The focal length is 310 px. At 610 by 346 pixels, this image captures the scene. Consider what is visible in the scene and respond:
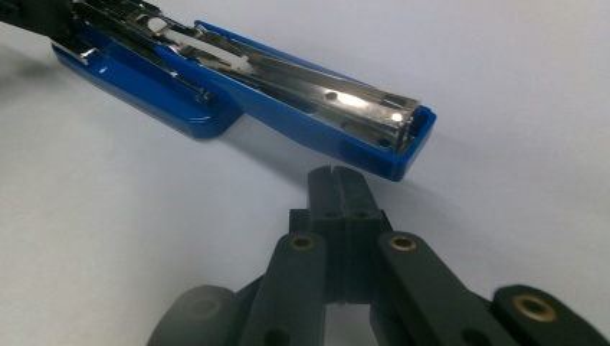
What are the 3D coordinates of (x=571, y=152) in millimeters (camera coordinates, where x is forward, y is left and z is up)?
(127, -109, 8)

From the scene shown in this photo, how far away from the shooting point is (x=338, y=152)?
0.327 feet

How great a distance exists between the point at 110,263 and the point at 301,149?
85 mm

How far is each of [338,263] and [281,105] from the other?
57 mm

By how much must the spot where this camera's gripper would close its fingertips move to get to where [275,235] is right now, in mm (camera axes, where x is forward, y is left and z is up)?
(3, 20, -17)

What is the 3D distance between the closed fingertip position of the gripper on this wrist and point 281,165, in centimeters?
2.9

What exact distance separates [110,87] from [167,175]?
6.6 cm

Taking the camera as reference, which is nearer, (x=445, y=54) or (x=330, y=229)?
(x=330, y=229)

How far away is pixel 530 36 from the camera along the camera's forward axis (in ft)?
0.55

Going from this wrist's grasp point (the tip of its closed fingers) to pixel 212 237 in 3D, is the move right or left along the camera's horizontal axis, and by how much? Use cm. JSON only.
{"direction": "left", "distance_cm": 4.3}

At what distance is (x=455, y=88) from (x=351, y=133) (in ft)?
0.28

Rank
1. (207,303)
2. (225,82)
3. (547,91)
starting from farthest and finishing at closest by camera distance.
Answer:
1. (547,91)
2. (225,82)
3. (207,303)

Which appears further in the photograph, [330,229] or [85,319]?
[85,319]

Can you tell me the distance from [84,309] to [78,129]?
0.09 m

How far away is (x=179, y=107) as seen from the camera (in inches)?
5.55

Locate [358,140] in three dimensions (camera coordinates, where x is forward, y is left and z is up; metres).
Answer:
(0.094, -0.016, 0.010)

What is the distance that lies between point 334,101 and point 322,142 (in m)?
0.01

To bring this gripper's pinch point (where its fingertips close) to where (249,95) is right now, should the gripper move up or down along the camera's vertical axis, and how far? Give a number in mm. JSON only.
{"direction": "up", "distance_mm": 35}

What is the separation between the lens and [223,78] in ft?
0.39

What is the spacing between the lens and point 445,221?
0.374 feet

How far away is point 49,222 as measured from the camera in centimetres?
12.5

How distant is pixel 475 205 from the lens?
0.12m

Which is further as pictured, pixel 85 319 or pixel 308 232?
pixel 85 319

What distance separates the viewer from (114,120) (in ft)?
0.51

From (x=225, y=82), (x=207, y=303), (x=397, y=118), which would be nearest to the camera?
(x=207, y=303)

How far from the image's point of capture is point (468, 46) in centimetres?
16.7

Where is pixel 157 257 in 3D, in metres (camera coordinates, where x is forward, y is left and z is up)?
(0.114, 0.054, -0.031)
